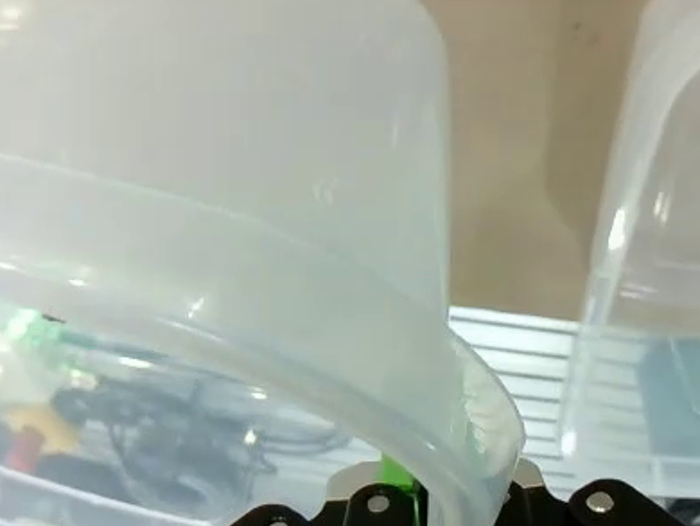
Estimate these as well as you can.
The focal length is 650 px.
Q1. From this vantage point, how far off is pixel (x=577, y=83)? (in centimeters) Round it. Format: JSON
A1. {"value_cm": 25}

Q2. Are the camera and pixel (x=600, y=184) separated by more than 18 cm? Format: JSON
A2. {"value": true}

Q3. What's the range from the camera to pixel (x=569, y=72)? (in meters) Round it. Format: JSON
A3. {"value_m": 0.24}

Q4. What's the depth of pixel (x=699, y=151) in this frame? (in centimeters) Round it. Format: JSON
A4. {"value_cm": 25}

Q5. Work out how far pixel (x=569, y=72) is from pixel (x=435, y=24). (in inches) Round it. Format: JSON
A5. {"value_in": 2}

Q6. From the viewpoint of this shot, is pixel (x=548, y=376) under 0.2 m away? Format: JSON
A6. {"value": false}

